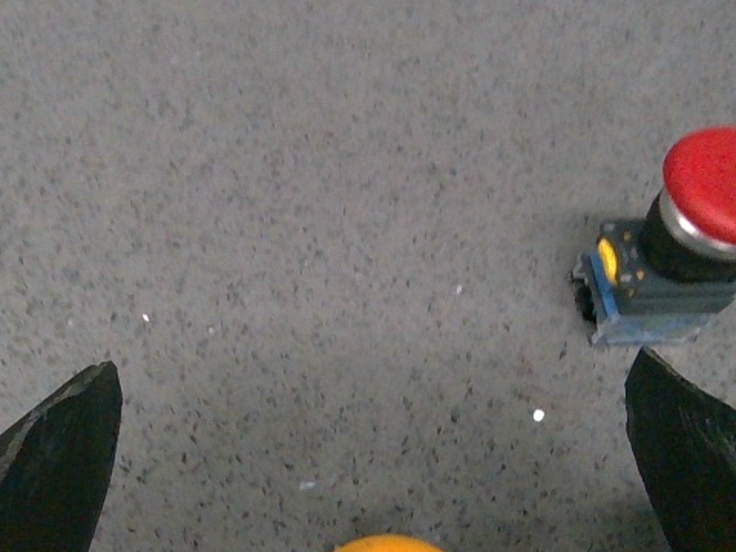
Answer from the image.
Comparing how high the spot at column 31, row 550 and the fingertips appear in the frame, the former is lower.
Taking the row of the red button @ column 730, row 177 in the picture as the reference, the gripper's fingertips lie below it.
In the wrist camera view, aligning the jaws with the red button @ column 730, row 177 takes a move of 0.099 m right and 0.008 m up.
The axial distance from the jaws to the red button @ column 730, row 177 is 0.064 m.
